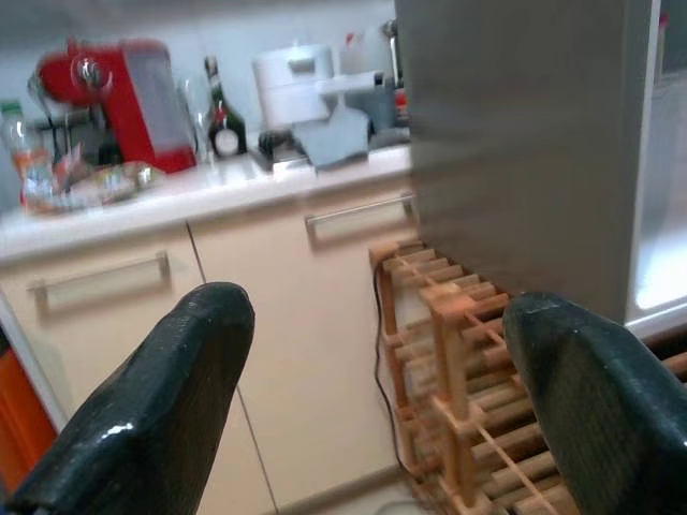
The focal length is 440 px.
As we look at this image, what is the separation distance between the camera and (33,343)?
2.236 ft

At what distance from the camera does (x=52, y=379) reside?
2.321 feet

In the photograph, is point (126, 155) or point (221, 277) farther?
point (126, 155)

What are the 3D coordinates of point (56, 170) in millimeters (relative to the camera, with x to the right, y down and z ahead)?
(-472, -149, 699)

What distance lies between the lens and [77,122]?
3.126 ft

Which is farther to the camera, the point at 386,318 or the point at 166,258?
the point at 386,318

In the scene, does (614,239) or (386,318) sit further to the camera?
(386,318)

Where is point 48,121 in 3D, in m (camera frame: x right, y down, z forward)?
(-0.654, -0.308, 0.945)

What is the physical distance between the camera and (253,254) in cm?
73.9

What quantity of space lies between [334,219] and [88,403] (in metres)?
0.699

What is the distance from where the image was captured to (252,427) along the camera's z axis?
84.7cm

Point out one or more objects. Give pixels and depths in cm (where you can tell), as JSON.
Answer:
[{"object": "dark bottle", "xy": [224, 113], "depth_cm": 106.7}, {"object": "wooden rack", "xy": [450, 354], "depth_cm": 57.5}, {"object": "white appliance", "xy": [306, 92], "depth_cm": 96.2}, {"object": "red machine", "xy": [101, 101], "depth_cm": 89.5}, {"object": "tall grey panel", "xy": [526, 151]}]

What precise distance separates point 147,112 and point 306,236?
48.4 centimetres

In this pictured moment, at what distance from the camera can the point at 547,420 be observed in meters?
0.083

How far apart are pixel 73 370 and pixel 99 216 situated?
0.268 m

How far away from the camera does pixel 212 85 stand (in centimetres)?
106.0

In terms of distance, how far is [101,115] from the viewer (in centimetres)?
95.0

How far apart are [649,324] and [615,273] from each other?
0.079 meters
